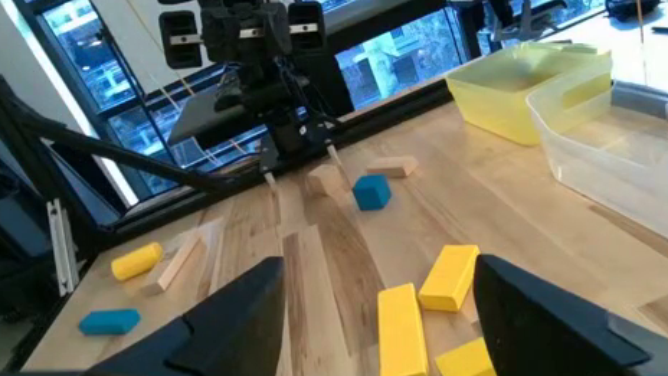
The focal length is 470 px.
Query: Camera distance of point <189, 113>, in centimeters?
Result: 128.1 centimeters
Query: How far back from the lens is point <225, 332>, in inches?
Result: 2.7 inches
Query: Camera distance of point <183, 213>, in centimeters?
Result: 75.7 centimeters
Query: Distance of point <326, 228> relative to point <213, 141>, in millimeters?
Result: 645 millimeters
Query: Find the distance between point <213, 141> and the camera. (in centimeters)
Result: 109.7 centimeters
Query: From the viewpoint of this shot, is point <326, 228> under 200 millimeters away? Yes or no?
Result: no
